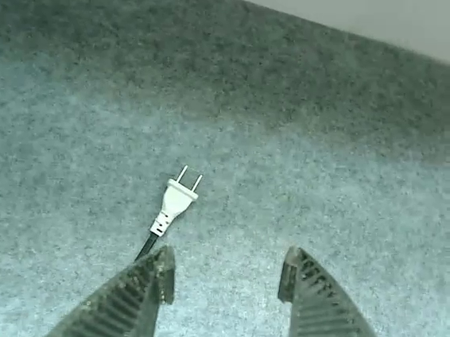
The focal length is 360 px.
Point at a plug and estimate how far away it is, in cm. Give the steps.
Position in the image: (178, 196)
Endpoints: (165, 192), (184, 211)
Span in pixels = sqrt((184 - 165)^2 + (211 - 192)^2) = 27 px
Real span ≈ 1.8 cm
Distance = focal length * real span / span in pixels = 360 * 1.8 / 27 = 24.0 cm
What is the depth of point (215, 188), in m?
0.271
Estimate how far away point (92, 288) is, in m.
0.235
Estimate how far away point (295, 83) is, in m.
0.308
